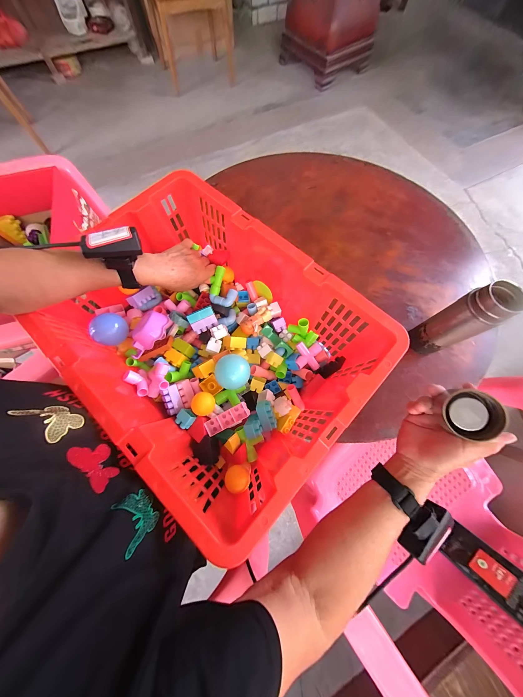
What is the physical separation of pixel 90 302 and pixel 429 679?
3.262 ft

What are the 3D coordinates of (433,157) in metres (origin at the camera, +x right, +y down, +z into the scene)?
(1.083, -1.205, 1.384)

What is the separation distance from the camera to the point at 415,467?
0.954 feet

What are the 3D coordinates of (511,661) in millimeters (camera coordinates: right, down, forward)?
(399, 501, 352)

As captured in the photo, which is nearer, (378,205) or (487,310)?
(487,310)

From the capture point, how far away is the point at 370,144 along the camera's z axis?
1399 millimetres

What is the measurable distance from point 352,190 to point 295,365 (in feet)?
1.80

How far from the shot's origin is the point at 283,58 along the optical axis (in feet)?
5.35

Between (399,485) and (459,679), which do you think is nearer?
(399,485)

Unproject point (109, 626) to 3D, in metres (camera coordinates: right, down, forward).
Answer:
(-0.106, 0.193, 0.153)

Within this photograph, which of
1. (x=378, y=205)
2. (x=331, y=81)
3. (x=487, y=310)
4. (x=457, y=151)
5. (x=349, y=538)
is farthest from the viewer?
(x=331, y=81)

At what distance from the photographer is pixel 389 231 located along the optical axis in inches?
22.71

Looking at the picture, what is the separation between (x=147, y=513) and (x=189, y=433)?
124 millimetres

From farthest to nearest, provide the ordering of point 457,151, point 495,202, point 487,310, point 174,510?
point 457,151, point 495,202, point 487,310, point 174,510

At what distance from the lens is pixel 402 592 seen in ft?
1.49

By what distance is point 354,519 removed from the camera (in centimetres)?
27.7

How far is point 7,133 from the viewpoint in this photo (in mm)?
1400

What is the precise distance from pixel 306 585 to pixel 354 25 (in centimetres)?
265.1

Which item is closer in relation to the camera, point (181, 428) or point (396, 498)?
point (396, 498)

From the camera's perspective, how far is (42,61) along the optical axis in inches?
50.72

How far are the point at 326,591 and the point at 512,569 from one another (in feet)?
1.57

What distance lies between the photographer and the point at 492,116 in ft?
4.73

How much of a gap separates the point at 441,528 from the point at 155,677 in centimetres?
31.6
